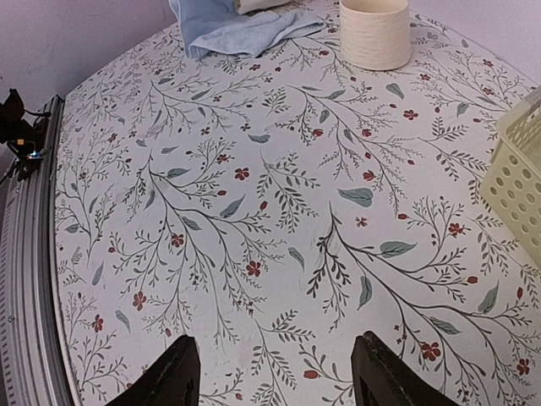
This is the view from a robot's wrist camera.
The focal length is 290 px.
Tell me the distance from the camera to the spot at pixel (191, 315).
0.236 m

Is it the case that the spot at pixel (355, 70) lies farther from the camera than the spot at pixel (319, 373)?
yes

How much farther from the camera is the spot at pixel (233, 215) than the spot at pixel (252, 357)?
0.071 m

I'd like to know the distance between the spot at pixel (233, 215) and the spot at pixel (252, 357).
0.133 m

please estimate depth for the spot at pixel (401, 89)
0.313 m

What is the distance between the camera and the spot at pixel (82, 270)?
0.289 m

